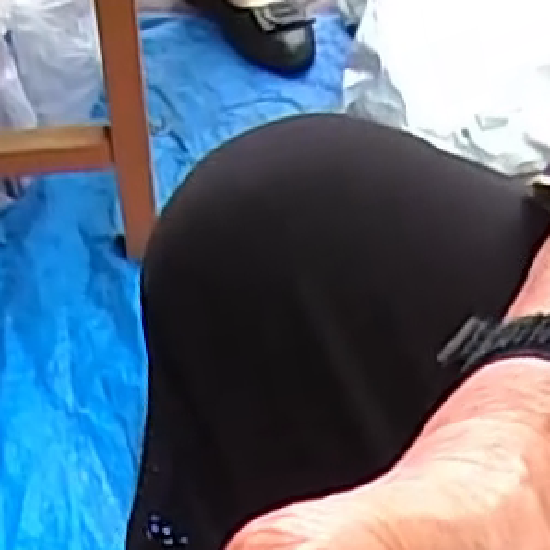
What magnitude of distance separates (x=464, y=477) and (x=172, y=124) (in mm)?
961

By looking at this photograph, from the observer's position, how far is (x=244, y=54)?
1.217 meters

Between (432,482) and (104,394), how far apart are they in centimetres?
71.2

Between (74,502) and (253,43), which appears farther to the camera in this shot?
(253,43)

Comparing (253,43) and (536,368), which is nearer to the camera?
(536,368)

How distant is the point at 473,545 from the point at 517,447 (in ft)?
0.129

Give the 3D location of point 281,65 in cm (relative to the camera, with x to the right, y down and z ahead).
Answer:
(0.6, -21.7, 122.4)

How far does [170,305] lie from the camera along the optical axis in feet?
1.302

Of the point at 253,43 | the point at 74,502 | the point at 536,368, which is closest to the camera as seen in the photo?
the point at 536,368

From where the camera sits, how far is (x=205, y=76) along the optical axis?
3.977 ft

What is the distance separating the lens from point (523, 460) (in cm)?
22.7

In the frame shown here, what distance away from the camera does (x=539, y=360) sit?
0.266m

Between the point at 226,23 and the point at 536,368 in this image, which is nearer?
the point at 536,368

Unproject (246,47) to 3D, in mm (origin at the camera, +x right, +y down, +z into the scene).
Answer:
(-30, -233, 1212)

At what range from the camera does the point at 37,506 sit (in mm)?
828

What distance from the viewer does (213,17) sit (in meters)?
1.235

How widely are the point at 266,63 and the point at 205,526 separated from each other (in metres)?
0.863

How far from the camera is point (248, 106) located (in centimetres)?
117.6

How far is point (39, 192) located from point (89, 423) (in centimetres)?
26.7

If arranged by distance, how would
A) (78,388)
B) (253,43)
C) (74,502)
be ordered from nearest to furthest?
(74,502) → (78,388) → (253,43)

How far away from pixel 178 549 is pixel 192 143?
2.111ft

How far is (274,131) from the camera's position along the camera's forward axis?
41.5cm

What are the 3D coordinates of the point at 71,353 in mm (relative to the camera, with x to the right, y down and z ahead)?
(-169, 65, 948)
